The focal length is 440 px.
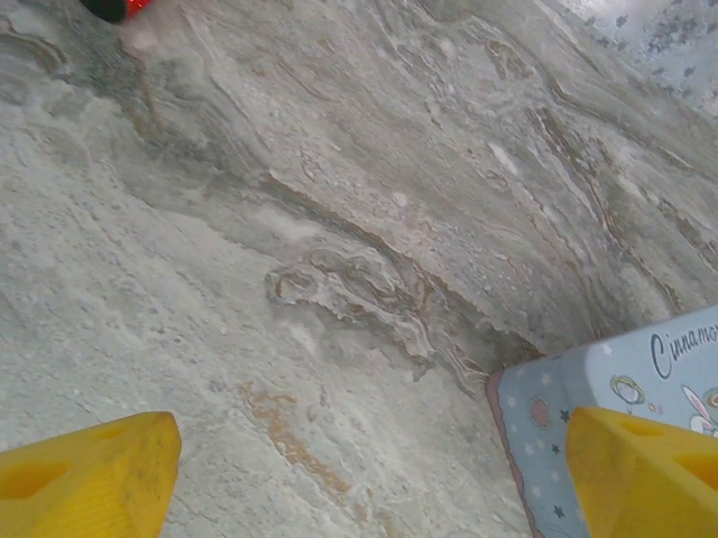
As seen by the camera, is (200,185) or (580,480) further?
(200,185)

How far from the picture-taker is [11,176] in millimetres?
198

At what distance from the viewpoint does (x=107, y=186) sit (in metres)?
0.21

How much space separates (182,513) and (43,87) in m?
0.21

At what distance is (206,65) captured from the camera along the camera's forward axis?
10.39 inches

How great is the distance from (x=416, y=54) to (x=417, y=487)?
31.2 centimetres

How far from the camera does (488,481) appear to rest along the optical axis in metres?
0.24

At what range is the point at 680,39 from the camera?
20.09 inches

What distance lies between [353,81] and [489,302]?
0.591 feet

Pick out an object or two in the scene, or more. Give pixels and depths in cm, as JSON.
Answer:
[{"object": "tin", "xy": [628, 370], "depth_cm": 21.1}]

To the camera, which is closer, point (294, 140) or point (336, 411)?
point (336, 411)

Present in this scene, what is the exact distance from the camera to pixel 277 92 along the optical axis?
0.28 meters

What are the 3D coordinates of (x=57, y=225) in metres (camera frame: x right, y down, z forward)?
(-0.140, -0.020, 0.199)

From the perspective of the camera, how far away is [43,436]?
170mm

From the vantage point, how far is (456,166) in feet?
1.06

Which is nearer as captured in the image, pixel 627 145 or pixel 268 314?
pixel 268 314

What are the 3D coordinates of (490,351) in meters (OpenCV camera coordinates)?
(0.079, 0.051, 0.275)

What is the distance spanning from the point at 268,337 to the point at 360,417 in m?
0.06
